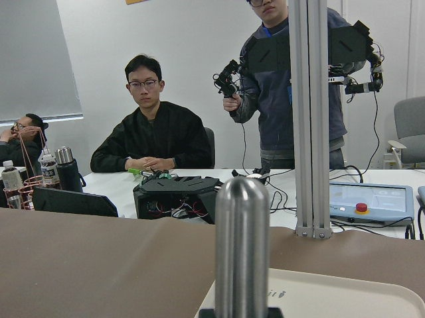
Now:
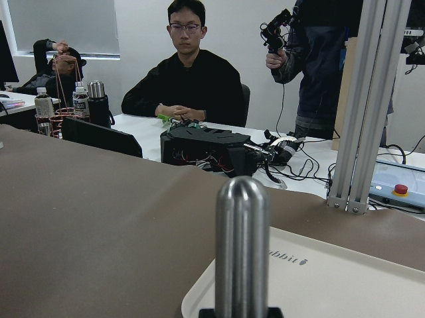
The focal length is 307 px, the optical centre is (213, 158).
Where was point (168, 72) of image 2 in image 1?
[133, 127]
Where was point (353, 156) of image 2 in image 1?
[310, 188]
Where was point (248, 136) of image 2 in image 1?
[217, 179]
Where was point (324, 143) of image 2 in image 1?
[288, 173]
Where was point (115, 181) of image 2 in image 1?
[94, 245]
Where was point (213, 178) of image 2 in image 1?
[190, 225]
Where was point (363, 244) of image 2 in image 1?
[333, 267]
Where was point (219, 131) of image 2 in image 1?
[189, 178]
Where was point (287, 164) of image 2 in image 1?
hidden
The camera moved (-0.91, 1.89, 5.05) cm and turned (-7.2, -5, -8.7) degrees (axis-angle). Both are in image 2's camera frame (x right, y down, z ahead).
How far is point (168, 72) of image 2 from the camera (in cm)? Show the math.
In image 1: (133, 127)
Lens distortion: small
With the camera's turn undone = (133, 127) rotated by (7.2, 5, 8.7) degrees = (168, 78)
Disparity in y = 78 - 72 = 6 px, too small to triangulate
Depth ~ 162.5 cm
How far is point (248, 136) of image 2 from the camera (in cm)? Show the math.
In image 1: (217, 179)
Lens distortion: small
With the camera's turn undone = (217, 179) rotated by (7.2, 5, 8.7) degrees = (244, 143)
Disparity in y = 143 - 136 = 7 px, too small to triangulate
Depth ~ 91.8 cm
